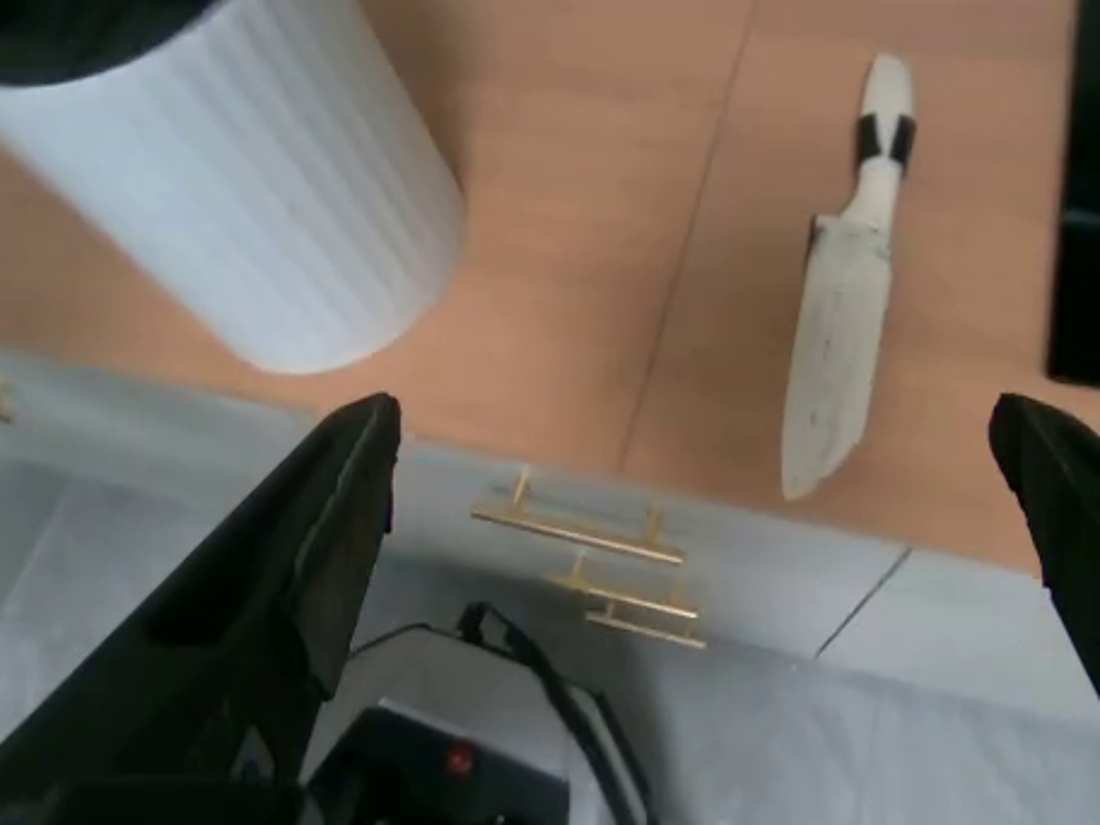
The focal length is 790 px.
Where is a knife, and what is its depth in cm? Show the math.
Position in the image: (845, 314)
Opposite edges: (806, 273), (892, 286)
Size in the image = sqrt((892 - 806)**2 + (286 - 273)**2) = 87 px
Real size ~ 4.5 cm
Depth = focal length * real size / size in the image = 790 * 4.5 / 87 = 40.9 cm
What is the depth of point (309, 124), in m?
0.309
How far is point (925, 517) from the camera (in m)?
0.383
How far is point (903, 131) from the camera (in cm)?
44.3
